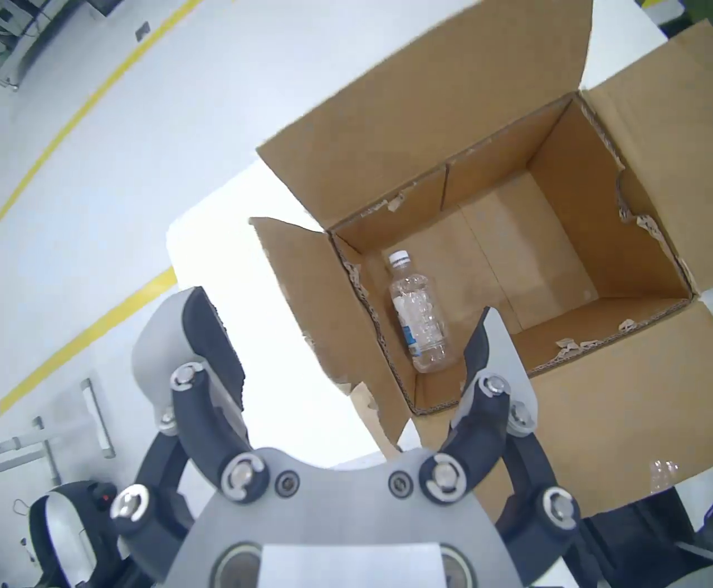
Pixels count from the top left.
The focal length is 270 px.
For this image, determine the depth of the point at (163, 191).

137.0 centimetres

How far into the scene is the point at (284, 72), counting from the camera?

120.7 centimetres

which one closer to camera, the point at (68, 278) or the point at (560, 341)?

The point at (560, 341)

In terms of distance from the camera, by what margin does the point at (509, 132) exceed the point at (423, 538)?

22.0 centimetres

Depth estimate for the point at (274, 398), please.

50.1 centimetres

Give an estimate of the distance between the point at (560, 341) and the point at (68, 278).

236.7 centimetres

